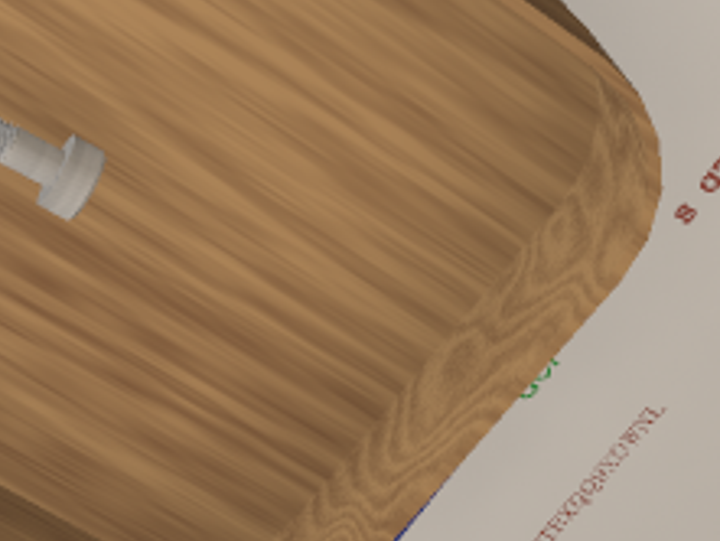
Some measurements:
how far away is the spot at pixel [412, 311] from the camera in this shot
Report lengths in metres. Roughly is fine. approx. 0.37 m
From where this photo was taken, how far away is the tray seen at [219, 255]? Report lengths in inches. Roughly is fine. approx. 14 in
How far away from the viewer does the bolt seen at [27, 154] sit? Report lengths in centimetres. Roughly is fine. approx. 33 cm
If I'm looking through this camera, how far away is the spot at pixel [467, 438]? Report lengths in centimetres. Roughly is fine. approx. 34 cm
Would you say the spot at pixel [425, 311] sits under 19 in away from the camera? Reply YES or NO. YES
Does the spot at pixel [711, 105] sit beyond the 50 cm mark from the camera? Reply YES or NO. NO
